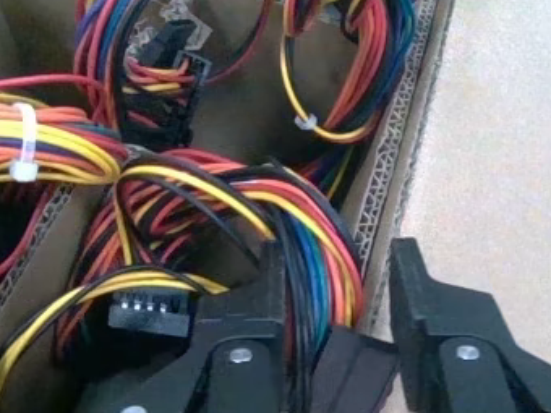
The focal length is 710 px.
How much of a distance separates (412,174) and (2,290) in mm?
117

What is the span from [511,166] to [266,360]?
14.2cm

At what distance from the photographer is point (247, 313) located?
13.4cm

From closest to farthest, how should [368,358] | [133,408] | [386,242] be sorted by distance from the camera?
[133,408]
[368,358]
[386,242]

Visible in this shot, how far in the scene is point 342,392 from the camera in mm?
155

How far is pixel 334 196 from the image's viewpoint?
268mm

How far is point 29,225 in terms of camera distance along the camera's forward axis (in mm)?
183

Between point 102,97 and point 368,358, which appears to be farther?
point 102,97

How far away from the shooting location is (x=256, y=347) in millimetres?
120

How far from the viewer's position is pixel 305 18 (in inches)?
8.71

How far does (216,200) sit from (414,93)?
9.5 centimetres

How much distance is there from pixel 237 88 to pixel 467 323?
7.27 inches

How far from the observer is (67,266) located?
0.668ft

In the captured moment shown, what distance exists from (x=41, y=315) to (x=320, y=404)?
72 mm

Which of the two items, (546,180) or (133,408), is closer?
(133,408)

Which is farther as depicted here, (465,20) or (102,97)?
(465,20)

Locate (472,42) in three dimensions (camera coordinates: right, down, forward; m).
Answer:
(0.069, -0.057, 0.248)

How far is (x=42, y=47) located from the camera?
0.951 feet

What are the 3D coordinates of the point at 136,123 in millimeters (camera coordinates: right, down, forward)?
(-43, -25, 223)

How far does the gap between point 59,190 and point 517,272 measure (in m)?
0.13

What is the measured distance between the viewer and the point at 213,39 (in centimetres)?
27.0

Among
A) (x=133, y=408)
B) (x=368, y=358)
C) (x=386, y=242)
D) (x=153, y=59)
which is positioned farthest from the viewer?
(x=153, y=59)

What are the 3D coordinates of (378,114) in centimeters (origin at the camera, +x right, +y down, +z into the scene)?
(3.6, -3.2, 24.7)
